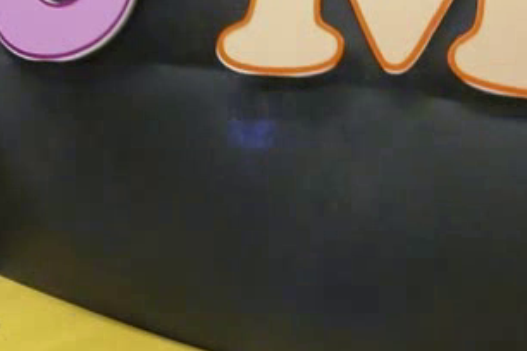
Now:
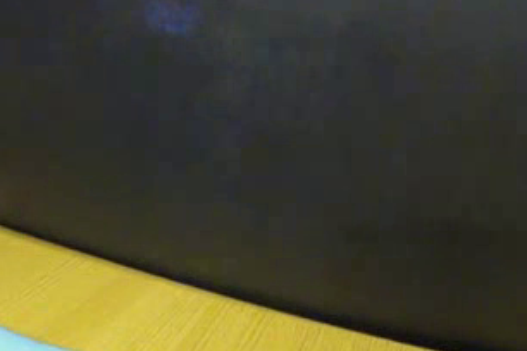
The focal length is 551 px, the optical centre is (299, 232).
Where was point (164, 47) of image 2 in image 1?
[303, 234]
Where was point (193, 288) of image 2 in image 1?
out of view
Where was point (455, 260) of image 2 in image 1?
out of view
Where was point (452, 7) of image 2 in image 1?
[477, 213]
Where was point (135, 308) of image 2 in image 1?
out of view
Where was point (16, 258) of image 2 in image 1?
out of view
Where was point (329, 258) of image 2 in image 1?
out of view
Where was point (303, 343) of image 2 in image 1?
out of view
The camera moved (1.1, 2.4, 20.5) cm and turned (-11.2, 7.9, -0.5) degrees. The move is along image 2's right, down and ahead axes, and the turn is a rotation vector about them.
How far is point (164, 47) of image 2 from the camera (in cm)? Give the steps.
In image 1: (303, 234)
Lens distortion: too large to triangulate
Depth ≈ 29.3 cm
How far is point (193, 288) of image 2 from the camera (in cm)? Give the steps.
In image 1: out of view, so can't triangulate
Depth ≈ 37.5 cm
